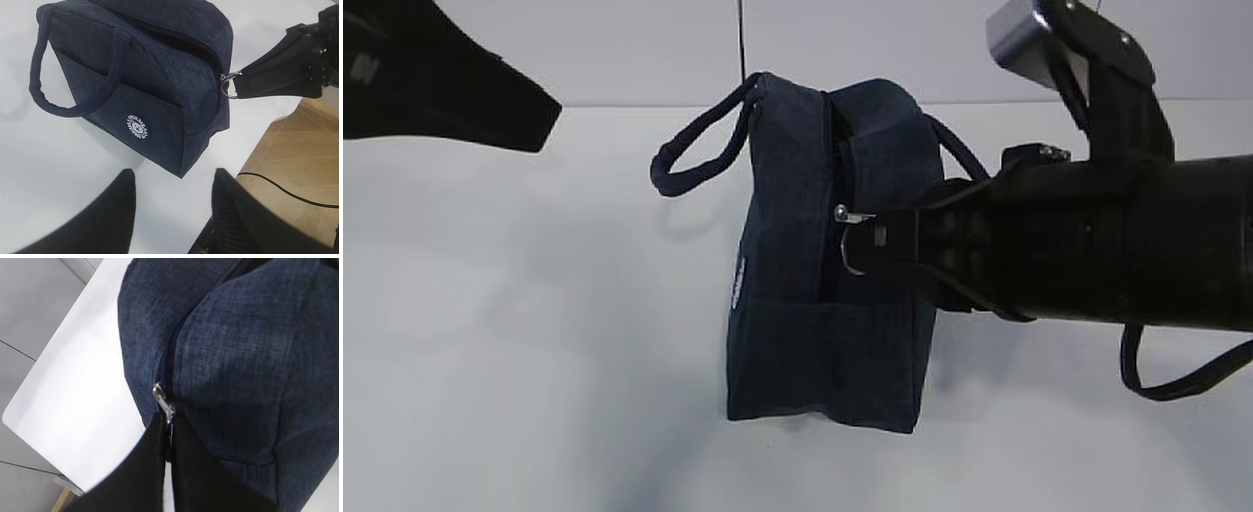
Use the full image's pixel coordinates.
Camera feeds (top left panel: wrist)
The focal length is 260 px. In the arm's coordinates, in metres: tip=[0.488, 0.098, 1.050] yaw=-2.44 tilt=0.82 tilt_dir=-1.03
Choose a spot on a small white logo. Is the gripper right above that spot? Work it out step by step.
Small white logo: pixel (138, 127)
Where the gripper would land: (137, 227)
Gap right in the image ~ -0.014 m
Gap up in the image ~ 0.093 m
Image right, in the arm's axes = (cos(yaw), sin(yaw)) = (cos(-2.44), sin(-2.44)) = (-0.764, -0.645)
Image up, in the arm's axes = (-sin(yaw), cos(yaw)) = (0.645, -0.764)
Move = gap right * image right + gap up * image up = -0.014 * (-0.764, -0.645) + 0.093 * (0.645, -0.764) = (0.071, -0.062) m
Goal = tip + move = (0.488, 0.098) + (0.071, -0.062) = (0.559, 0.036) m
Length of the move = sqrt(0.071**2 + (-0.062)**2) = 0.094 m
Lined up (within 0.02 m)? 0.094 >= 0.02, so no
